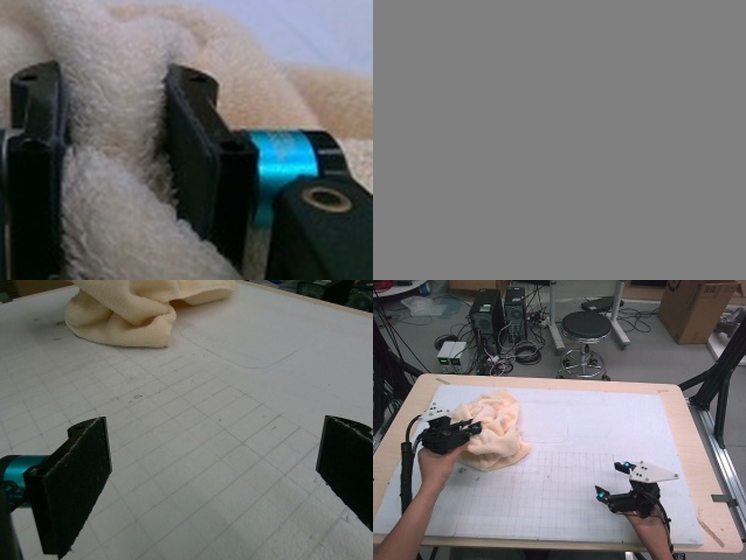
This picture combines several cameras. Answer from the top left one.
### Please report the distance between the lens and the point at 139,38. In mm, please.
Approx. 115 millimeters.

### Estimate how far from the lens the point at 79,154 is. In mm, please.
Approx. 93 millimeters.

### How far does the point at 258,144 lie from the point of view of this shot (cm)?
Approx. 8.6 centimeters.

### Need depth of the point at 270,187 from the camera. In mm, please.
Approx. 84 millimeters.

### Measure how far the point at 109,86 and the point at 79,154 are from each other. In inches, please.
Approx. 0.6 inches.

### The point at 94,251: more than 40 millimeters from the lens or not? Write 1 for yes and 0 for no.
1

